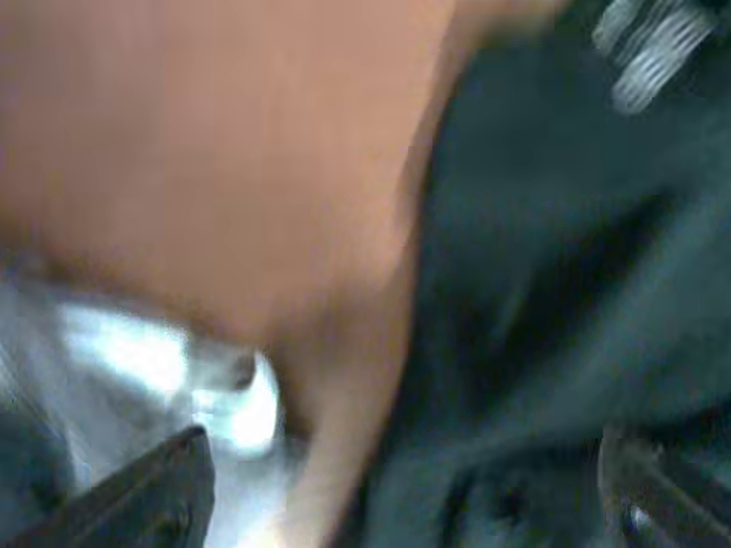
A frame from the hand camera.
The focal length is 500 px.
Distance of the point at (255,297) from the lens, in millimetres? 224 mm
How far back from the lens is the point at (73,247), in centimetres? 22.2 cm
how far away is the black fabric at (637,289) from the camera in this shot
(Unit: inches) 8.7 in
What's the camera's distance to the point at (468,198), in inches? 8.5 in
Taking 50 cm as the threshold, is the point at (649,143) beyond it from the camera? no
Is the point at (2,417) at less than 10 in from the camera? yes
